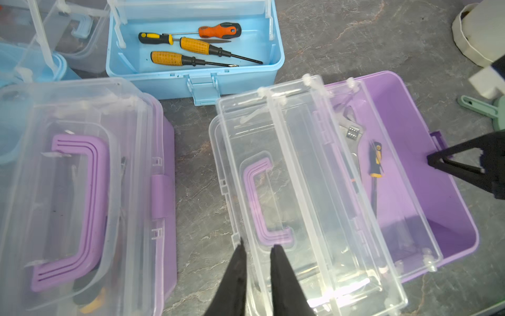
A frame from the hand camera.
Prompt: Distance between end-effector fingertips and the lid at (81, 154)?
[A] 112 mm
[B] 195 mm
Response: B

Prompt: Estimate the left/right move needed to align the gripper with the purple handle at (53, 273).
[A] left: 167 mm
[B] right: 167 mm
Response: A

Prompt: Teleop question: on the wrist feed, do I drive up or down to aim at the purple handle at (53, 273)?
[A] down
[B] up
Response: A

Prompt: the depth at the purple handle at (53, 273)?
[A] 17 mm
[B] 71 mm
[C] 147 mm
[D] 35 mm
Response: C

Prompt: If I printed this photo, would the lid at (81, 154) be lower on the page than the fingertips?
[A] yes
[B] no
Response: B

